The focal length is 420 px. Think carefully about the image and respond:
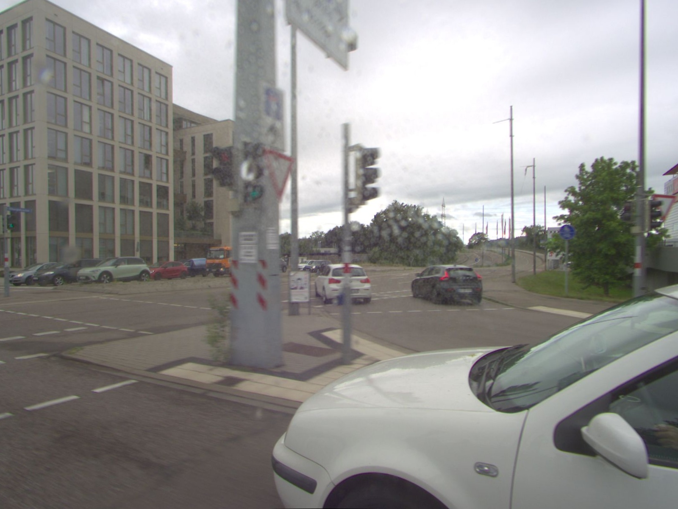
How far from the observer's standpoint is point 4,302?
13670 millimetres

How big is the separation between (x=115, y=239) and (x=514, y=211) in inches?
1680

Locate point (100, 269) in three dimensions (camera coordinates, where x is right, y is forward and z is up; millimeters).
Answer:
(-13476, 22849, -813)

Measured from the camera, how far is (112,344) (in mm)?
7445

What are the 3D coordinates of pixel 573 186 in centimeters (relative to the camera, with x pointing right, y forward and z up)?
(1543, 2833, 428)

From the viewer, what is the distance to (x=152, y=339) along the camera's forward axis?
8.03 m

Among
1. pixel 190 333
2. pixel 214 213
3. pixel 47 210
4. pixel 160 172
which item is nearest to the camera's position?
pixel 190 333

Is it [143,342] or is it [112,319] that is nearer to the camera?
[143,342]

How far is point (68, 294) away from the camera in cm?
1667

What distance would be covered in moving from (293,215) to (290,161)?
575 cm

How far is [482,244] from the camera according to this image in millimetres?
81312

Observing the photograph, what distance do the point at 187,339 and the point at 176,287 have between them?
1366 cm

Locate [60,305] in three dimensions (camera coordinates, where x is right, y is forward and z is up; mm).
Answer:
(-9176, 13261, -1618)

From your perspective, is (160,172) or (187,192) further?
(187,192)

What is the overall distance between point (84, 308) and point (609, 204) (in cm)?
2674

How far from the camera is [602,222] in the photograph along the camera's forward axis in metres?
25.9

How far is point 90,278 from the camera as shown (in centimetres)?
2300

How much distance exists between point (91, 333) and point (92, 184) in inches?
1716

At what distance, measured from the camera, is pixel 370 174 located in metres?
5.92

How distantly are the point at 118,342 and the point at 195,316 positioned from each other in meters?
4.02

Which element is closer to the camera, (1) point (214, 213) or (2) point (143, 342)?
(2) point (143, 342)

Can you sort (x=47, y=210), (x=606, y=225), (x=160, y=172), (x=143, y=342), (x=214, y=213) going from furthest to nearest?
1. (x=214, y=213)
2. (x=160, y=172)
3. (x=47, y=210)
4. (x=606, y=225)
5. (x=143, y=342)

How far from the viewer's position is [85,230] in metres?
44.5
